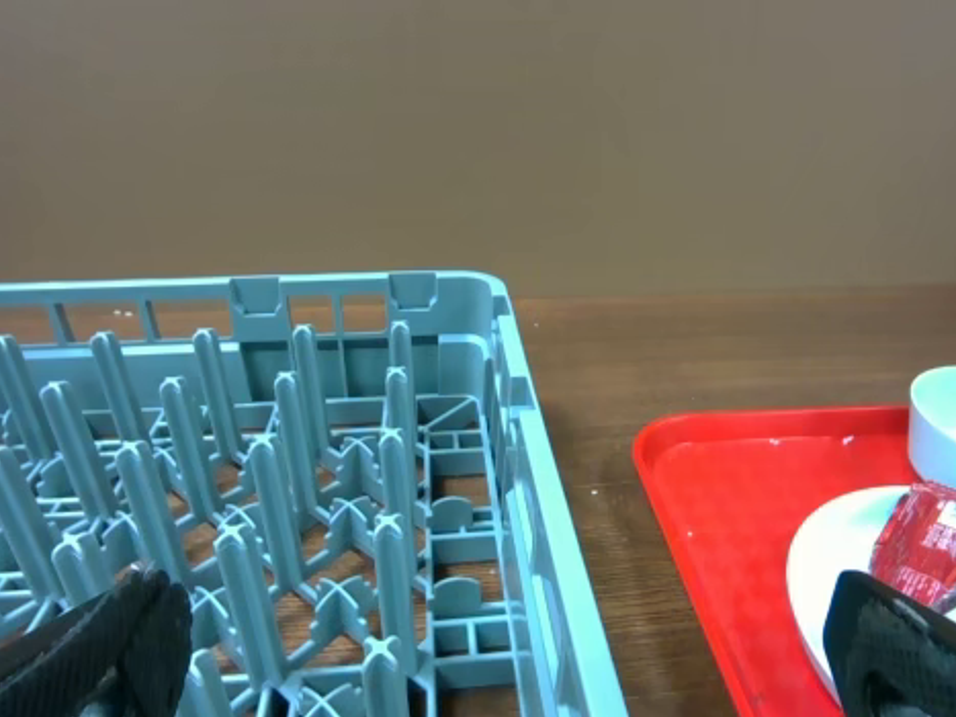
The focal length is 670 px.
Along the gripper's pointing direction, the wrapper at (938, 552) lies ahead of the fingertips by 15.9 centimeters.
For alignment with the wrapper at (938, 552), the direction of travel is right.
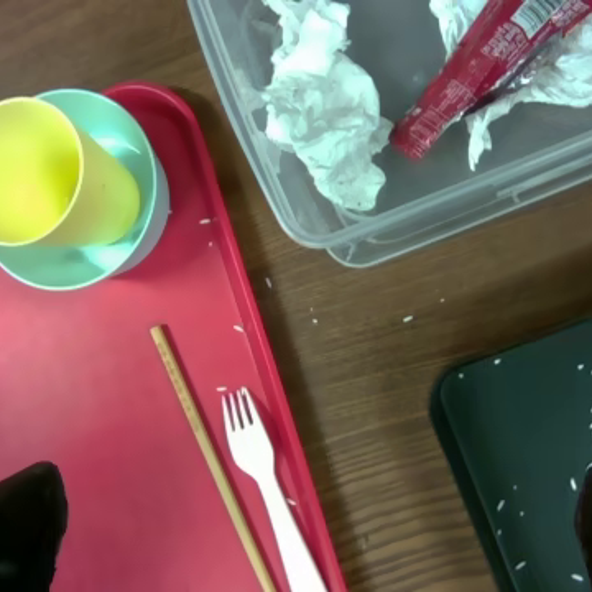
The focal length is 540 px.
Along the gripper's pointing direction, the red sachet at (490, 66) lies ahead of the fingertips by 24.5 centimeters.
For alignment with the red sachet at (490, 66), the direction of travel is right.
